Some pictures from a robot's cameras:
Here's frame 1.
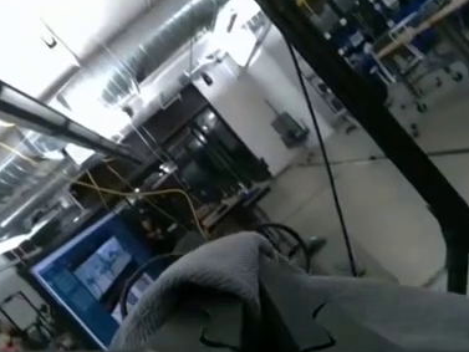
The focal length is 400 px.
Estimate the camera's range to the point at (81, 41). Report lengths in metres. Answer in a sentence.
In camera coordinates, the point at (81, 41) has a depth of 4.08 metres.
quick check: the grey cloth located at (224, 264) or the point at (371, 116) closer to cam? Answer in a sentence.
Of the grey cloth located at (224, 264) and the point at (371, 116), the lower depth value goes to the grey cloth located at (224, 264).
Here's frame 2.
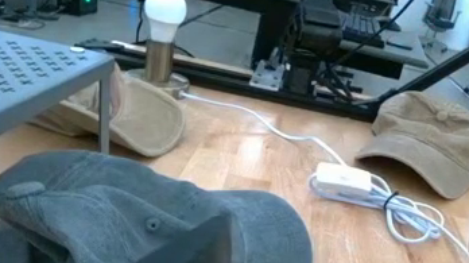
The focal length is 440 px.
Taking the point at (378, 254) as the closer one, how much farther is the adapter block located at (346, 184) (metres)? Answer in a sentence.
Compared with the point at (378, 254), the adapter block located at (346, 184) is farther from the lens by 0.06 metres.
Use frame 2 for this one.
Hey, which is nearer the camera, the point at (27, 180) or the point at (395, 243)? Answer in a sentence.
Looking at the point at (27, 180) and the point at (395, 243), the camera sits closer to the point at (27, 180).
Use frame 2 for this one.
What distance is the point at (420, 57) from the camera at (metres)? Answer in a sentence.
The depth of the point at (420, 57) is 1.12 metres.
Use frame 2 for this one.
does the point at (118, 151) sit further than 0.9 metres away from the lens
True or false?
false
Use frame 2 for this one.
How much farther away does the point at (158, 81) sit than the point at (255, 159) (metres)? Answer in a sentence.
The distance from the camera to the point at (158, 81) minus the distance to the point at (255, 159) comes out to 0.17 metres.
